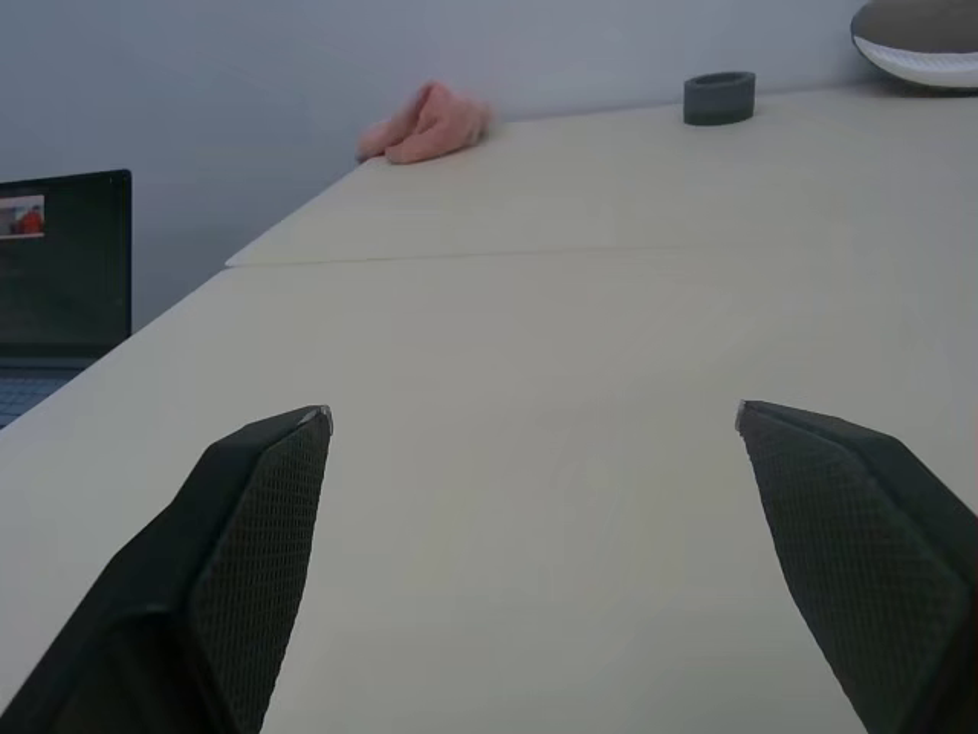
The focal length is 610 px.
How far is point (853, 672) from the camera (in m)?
0.07
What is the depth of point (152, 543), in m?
0.06
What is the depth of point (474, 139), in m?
0.66
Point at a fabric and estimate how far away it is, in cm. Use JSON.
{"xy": [439, 123], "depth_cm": 63.8}
